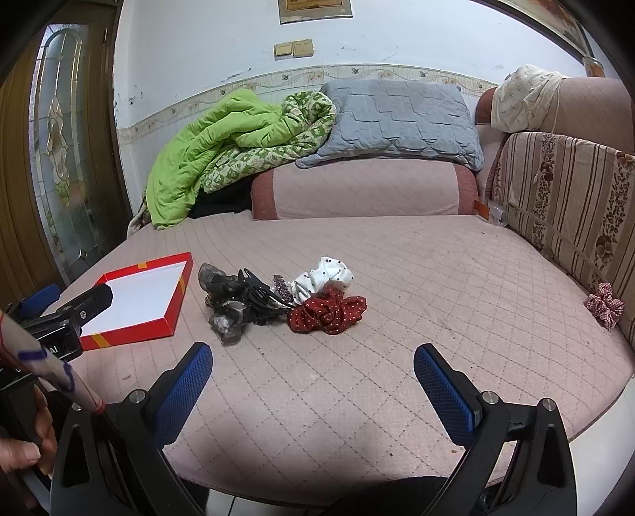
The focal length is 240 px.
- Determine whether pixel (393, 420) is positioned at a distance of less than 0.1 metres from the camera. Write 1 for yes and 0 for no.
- 0
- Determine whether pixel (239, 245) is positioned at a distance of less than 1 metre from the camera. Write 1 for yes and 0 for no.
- 1
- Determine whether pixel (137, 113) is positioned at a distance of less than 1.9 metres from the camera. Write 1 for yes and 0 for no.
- 1
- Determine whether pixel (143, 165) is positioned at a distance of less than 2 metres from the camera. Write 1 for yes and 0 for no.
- 1
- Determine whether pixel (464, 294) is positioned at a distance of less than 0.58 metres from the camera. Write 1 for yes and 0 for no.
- 1
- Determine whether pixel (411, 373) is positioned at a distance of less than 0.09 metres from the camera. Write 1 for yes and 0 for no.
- 0
